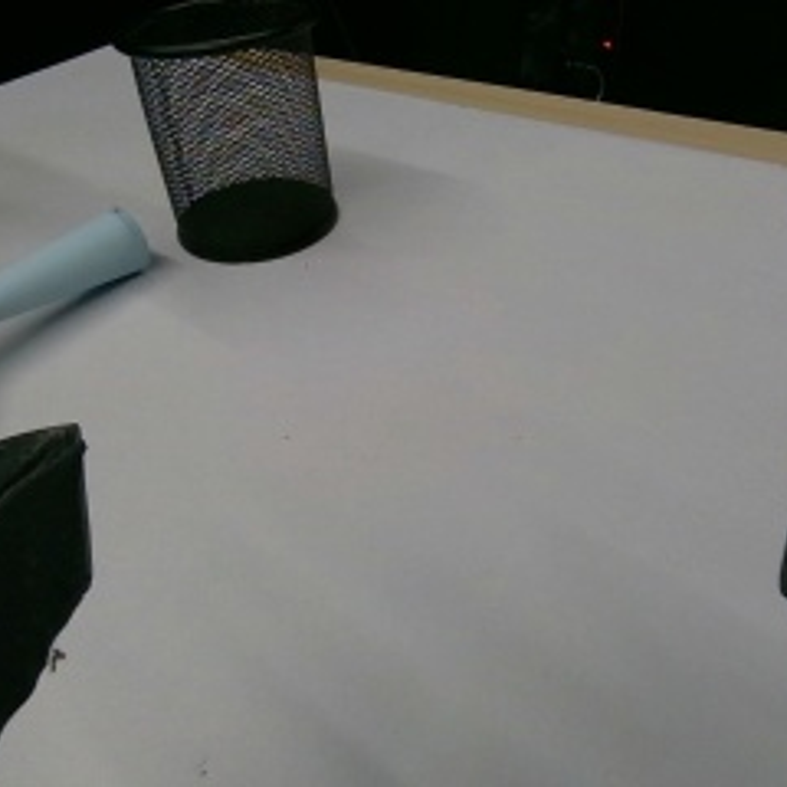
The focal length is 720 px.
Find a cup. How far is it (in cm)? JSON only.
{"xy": [221, 57], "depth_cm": 28.1}
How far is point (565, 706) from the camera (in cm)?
16.6
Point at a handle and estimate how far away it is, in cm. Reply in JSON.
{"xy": [96, 254], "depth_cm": 32.1}
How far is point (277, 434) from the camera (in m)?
0.25
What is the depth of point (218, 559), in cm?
21.1
